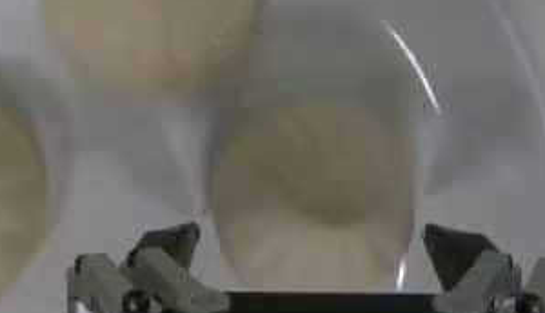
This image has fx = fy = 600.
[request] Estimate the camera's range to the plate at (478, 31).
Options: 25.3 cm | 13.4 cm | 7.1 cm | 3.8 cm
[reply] 25.3 cm
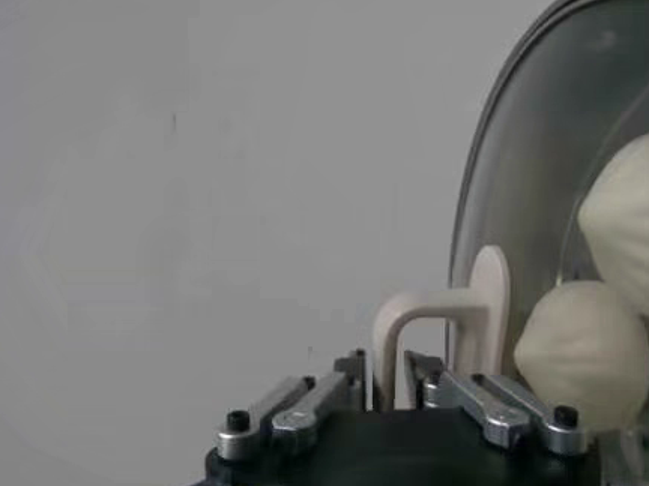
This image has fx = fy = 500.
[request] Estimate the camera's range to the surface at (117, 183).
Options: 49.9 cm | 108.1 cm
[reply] 49.9 cm
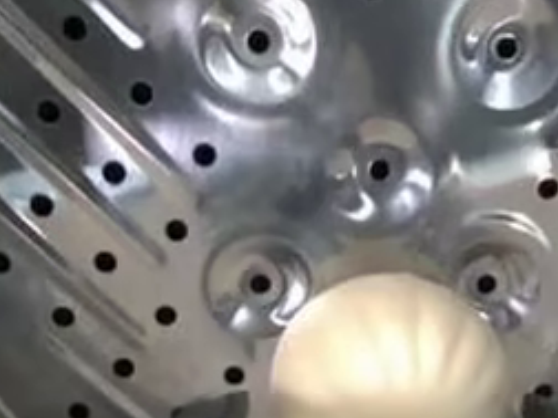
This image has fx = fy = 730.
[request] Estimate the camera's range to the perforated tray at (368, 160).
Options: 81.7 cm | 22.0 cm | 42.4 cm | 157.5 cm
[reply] 22.0 cm
